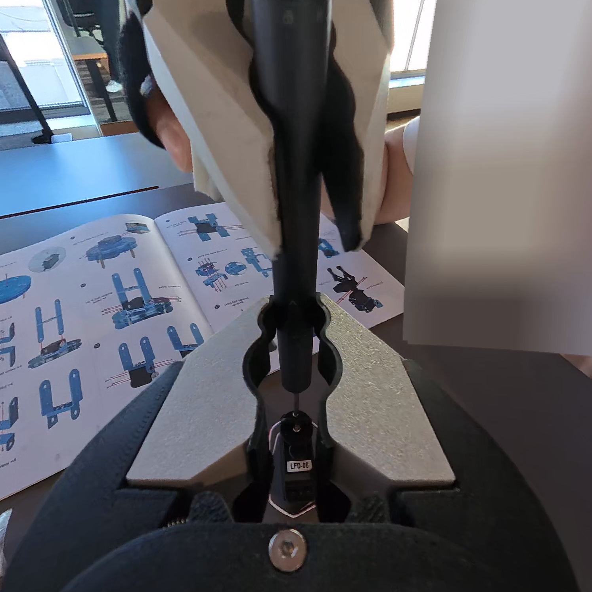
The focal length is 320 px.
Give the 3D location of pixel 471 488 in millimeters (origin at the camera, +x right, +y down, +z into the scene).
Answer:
(34, 38, 58)

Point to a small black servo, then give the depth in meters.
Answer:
[296,478], 0.167 meters

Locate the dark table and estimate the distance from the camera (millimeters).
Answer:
[535, 462], 224 millimeters

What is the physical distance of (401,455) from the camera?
0.213 ft

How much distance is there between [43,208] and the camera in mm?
1159

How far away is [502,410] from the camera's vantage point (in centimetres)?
25.4

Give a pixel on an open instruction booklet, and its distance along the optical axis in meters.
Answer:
[82, 338], 0.284 meters

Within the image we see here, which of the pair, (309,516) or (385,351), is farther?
(309,516)

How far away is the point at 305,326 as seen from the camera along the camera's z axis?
0.416ft

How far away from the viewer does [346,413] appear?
2.96 inches

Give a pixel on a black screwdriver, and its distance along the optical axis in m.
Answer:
[296,194], 0.087 m

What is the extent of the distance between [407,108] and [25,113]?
374.0cm

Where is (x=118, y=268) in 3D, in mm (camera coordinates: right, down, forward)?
(-187, -25, 343)

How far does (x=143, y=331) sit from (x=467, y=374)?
29.3cm

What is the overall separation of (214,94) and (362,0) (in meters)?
0.067

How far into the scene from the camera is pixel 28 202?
46.09 inches

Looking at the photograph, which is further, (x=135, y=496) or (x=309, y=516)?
(x=309, y=516)

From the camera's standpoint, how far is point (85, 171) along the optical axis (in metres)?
1.361

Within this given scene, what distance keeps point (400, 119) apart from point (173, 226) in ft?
14.138

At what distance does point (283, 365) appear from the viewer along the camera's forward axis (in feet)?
0.464
